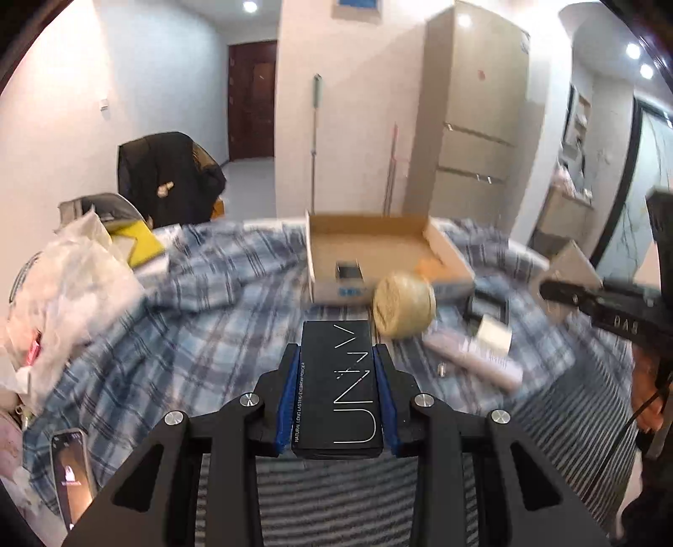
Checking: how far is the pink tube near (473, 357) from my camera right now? 255 millimetres.
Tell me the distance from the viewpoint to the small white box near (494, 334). 283 millimetres.
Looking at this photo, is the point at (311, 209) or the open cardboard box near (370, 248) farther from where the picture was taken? The point at (311, 209).
